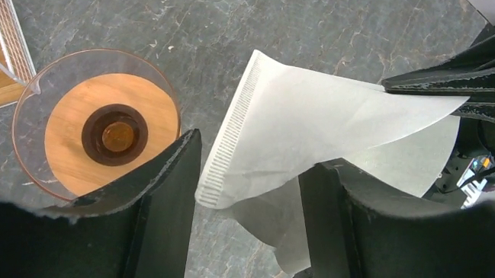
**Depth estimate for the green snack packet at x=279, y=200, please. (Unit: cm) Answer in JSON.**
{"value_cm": null}

